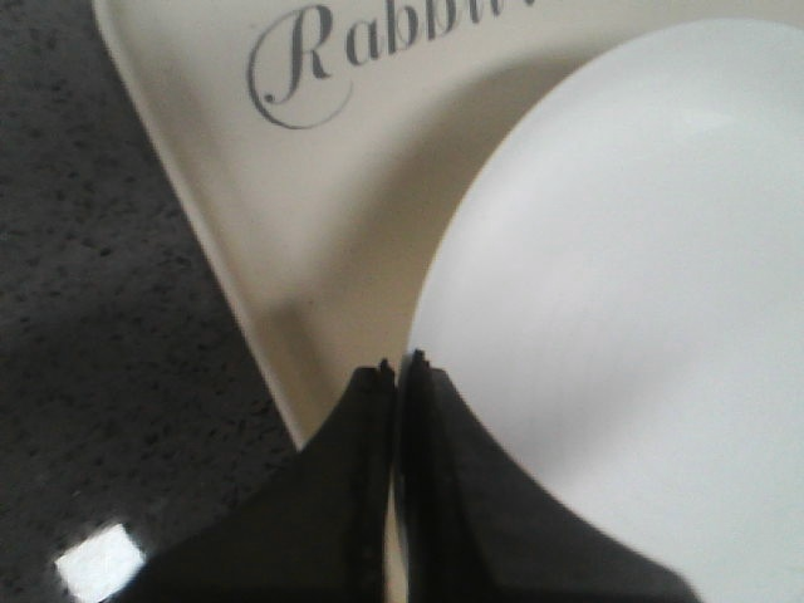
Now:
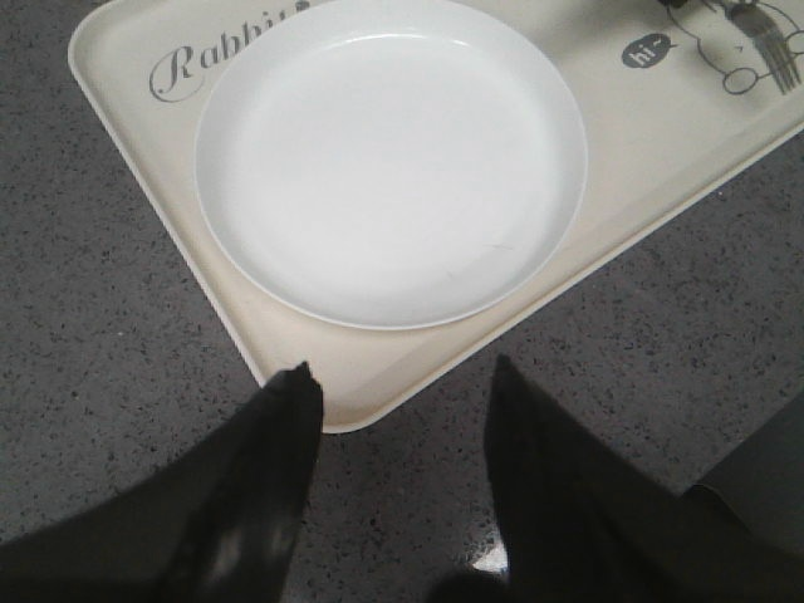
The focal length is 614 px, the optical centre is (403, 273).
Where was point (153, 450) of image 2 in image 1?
out of view
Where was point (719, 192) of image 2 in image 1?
out of view
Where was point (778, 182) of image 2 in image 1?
out of view
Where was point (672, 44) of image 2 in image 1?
out of view
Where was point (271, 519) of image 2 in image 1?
on the gripper
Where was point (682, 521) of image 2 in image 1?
on the gripper
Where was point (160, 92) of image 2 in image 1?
[268, 101]
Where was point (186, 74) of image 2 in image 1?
[319, 71]
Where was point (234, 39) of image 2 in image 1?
[408, 12]
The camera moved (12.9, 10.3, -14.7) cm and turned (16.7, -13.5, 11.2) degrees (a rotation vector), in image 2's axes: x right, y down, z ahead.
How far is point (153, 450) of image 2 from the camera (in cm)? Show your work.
In image 1: out of view, so can't triangulate
Depth by eye ≈ 25.7 cm
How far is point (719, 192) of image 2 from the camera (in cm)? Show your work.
In image 1: out of view, so can't triangulate
Depth by eye ≈ 30.5 cm
